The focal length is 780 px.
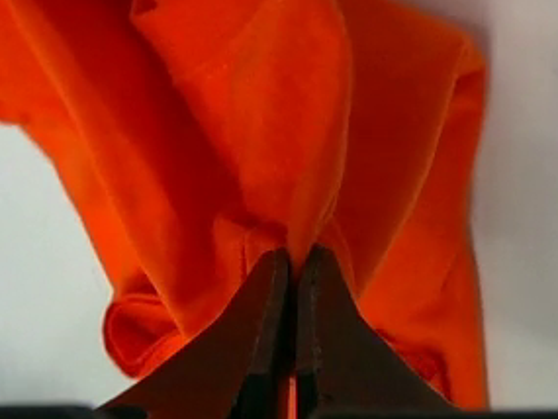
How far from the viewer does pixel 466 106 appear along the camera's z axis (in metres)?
0.232

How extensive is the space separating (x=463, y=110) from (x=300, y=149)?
97mm

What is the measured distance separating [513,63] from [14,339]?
42.7 cm

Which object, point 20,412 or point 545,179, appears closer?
point 20,412

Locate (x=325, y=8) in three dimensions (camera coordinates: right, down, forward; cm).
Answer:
(1.0, -4.1, 15.6)

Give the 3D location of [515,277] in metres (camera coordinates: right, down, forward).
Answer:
(0.080, 0.023, 0.258)

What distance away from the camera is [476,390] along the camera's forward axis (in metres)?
0.284

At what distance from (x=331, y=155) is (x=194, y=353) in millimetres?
62

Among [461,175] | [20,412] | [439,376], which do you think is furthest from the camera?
[439,376]

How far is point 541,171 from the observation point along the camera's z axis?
0.768ft

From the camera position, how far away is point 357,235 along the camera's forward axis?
16.5cm

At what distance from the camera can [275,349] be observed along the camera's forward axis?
0.098 metres

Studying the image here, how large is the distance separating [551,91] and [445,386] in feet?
0.397

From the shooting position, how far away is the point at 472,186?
0.829 ft

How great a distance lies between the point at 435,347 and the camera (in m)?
0.280

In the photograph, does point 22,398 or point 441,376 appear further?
point 22,398

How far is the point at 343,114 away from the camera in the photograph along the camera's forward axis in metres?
0.150

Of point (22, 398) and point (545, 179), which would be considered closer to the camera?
point (545, 179)

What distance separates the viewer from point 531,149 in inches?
9.17

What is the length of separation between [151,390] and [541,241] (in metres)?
0.190

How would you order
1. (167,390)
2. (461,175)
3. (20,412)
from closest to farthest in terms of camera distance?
(20,412)
(167,390)
(461,175)

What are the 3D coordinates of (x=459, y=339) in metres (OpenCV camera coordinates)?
(0.064, 0.046, 0.275)
